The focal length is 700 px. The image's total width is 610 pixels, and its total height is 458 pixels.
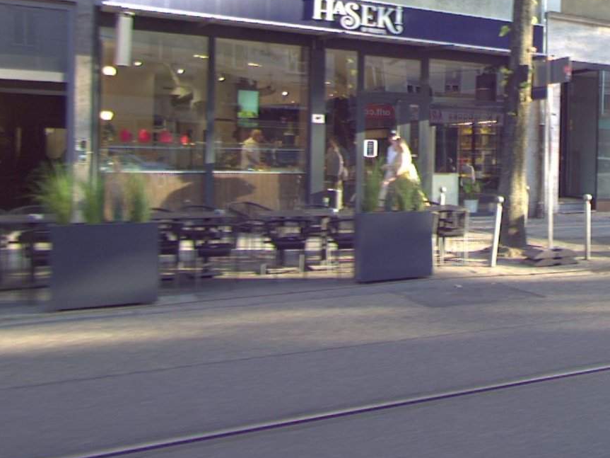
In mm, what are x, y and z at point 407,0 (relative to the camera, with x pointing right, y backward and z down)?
(2055, -13862, -4478)

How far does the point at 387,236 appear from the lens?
342 inches

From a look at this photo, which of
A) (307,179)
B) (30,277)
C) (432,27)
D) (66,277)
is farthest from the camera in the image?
(307,179)

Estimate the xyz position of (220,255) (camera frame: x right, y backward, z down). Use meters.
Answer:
(-1.10, -10.21, 0.34)

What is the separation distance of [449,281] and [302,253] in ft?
8.21

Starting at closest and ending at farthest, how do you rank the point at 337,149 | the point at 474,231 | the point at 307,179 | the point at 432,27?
1. the point at 474,231
2. the point at 432,27
3. the point at 307,179
4. the point at 337,149

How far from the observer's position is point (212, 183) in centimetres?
1336

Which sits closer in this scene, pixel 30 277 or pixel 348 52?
pixel 30 277

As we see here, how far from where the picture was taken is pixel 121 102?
1795 centimetres

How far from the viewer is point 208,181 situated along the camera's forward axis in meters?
13.3

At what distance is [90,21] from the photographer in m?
12.3

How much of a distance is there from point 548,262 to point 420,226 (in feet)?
7.12

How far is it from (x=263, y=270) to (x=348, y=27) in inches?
205

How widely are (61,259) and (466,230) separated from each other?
6757 mm

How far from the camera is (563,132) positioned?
16582 millimetres

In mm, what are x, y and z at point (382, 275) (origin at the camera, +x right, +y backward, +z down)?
(962, -8695, 548)

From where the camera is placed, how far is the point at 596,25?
49.9 feet

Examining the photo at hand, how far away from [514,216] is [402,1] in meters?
4.68

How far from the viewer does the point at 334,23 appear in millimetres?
12346

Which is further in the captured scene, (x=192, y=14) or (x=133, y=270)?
(x=192, y=14)

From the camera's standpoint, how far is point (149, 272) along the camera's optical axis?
25.9 ft

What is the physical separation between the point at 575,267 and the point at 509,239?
1350 mm

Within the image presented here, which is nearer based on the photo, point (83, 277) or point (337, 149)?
point (83, 277)
